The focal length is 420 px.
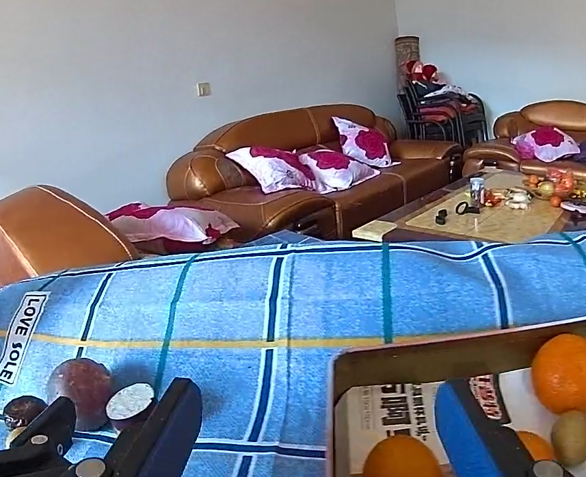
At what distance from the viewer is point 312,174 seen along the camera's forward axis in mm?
2422

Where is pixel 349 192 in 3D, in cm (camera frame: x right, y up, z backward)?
(31.7, 25.9, -234.1)

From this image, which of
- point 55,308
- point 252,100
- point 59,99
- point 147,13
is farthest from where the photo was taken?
point 252,100

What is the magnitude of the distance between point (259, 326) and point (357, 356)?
0.089 metres

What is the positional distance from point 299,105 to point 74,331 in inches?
123.57

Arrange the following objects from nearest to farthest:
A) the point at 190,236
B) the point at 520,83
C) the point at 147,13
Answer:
the point at 190,236 → the point at 147,13 → the point at 520,83

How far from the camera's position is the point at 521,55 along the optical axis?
336.2 centimetres

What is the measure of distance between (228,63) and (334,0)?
140.7cm

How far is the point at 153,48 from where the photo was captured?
2320mm

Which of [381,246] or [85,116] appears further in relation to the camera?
[85,116]

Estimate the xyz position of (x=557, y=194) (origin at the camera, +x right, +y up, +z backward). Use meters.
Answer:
(1.146, 0.214, -1.567)

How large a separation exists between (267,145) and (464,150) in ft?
5.865

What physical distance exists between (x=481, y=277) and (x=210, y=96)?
8.777ft

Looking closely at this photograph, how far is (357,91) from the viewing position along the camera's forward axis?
3696mm

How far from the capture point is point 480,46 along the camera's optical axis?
141.83 inches

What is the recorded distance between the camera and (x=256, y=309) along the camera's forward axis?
0.966 feet

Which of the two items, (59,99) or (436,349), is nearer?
(436,349)

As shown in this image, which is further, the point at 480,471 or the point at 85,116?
the point at 85,116

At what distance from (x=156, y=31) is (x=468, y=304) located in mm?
2641

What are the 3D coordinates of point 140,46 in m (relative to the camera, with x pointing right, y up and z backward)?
(-0.933, 1.177, -2.258)

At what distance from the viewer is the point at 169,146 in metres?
2.504

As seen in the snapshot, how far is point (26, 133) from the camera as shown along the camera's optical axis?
1854mm

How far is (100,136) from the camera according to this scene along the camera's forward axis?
85.66 inches
